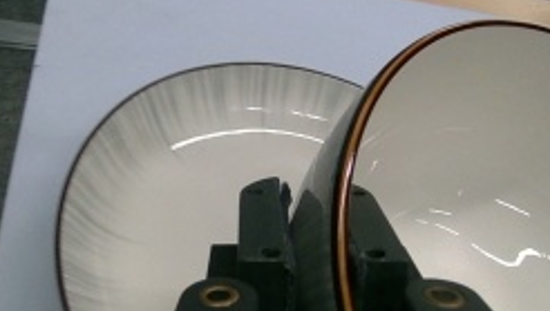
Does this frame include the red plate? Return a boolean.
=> False
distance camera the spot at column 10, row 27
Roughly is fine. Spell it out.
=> One hundred ten centimetres.
